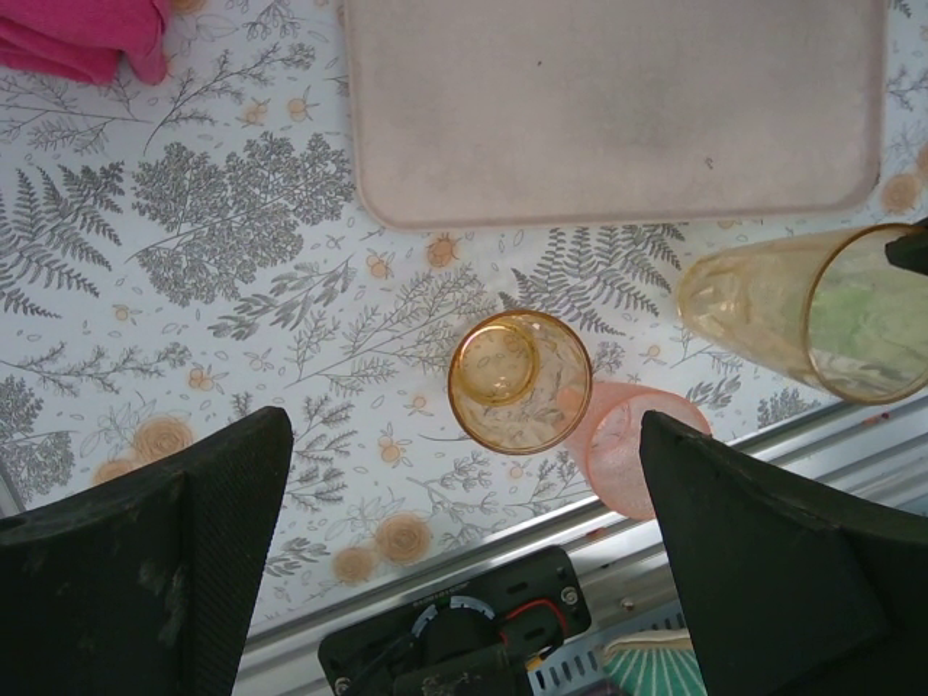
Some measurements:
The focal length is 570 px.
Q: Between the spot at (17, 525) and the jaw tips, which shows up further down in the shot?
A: the spot at (17, 525)
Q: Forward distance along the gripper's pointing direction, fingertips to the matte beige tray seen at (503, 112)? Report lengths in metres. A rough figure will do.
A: 0.29m
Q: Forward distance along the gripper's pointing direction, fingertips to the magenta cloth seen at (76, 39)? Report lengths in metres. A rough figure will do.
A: 0.24m
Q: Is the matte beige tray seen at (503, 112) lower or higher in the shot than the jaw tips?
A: higher
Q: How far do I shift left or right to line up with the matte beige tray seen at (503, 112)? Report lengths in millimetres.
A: 26mm to the right
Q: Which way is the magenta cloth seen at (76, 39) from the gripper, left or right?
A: left
